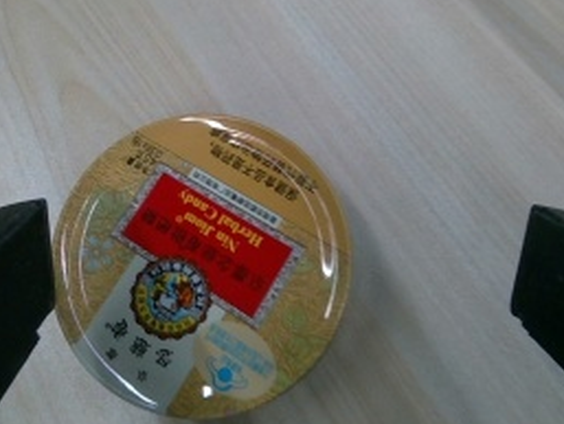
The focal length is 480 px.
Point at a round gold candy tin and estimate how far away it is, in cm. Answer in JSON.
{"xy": [205, 249], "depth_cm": 10.9}
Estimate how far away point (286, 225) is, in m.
0.110
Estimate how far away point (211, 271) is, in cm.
10.8
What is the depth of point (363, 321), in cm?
12.6
